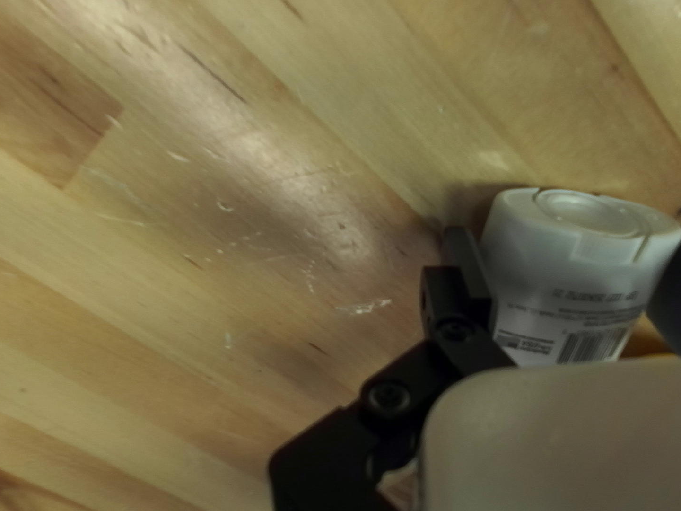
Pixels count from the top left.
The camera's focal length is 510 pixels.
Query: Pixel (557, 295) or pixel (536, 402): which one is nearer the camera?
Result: pixel (536, 402)
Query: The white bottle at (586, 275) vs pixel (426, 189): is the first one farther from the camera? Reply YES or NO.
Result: NO
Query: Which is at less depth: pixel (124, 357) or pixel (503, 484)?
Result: pixel (503, 484)
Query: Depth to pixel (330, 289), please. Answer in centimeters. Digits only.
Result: 17.3
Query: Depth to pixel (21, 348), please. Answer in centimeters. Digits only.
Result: 18.9
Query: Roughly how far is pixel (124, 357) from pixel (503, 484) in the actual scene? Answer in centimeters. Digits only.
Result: 16.3
